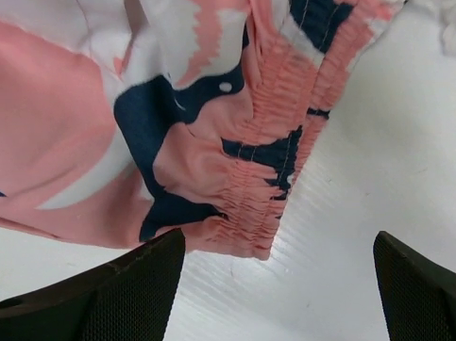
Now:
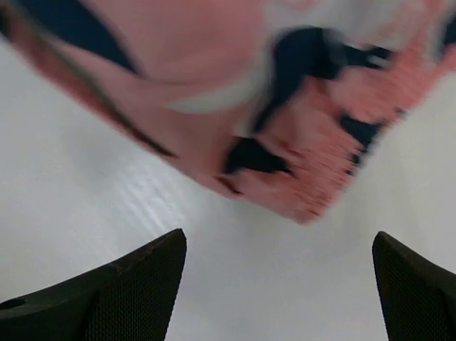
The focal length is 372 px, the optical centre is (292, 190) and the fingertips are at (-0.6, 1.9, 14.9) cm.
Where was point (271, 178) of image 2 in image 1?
[204, 226]
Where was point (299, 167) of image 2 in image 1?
[226, 207]
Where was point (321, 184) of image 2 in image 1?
[255, 217]
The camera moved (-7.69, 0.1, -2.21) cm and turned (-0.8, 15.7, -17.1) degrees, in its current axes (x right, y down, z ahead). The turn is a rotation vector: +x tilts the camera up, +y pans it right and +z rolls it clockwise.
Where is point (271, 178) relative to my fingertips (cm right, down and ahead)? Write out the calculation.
Same point in image 1: (204, 226)
Lens distortion: small
Corrected for the turn = (204, 226) rotated by (0.8, -15.7, 17.1) degrees = (80, 178)
Shift in x = 80 - 271 = -191 px
Pixels from centre = 80 - 292 = -212 px
Depth = (focal length × move right - pixels from centre × move ahead) / shift = (372 × (-7.69) - (-212) × (-2.21)) / (-191) = (-2860.68 - 468.52) / (-191) = -3329.2 / (-191) = 17.4 cm
Right of the camera = (x - centre x) × depth / focal length = (271 - 292) × 17.4 / 372 = -1.0 cm
Down from the camera = (y - centre y) × depth / focal length = (178 - 190) × 17.4 / 372 = -0.6 cm
From the fingertips = (right, down, depth) - fingertips = (-1.0, -0.6, 17.4) - (-0.6, 1.9, 14.9) = (-0.4, -2.5, 2.5) cm
Between the fingers? no
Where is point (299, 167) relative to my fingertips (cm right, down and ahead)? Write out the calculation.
Same point in image 1: (226, 207)
Lens distortion: small
Corrected for the turn = (226, 207) rotated by (0.8, -15.7, 17.1) degrees = (113, 165)
Shift in x = 113 - 299 = -186 px
Pixels from centre = 113 - 292 = -179 px
Depth = (focal length × move right - pixels from centre × move ahead) / shift = (372 × (-7.69) - (-179) × (-2.21)) / (-186) = (-2860.68 - 395.59) / (-186) = -3256.27 / (-186) = 17.5 cm
Right of the camera = (x - centre x) × depth / focal length = (299 - 292) × 17.5 / 372 = 0.3 cm
Down from the camera = (y - centre y) × depth / focal length = (167 - 190) × 17.5 / 372 = -1.1 cm
From the fingertips = (right, down, depth) - fingertips = (0.3, -1.1, 17.5) - (-0.6, 1.9, 14.9) = (0.9, -3.0, 2.6) cm
Between the fingers? no
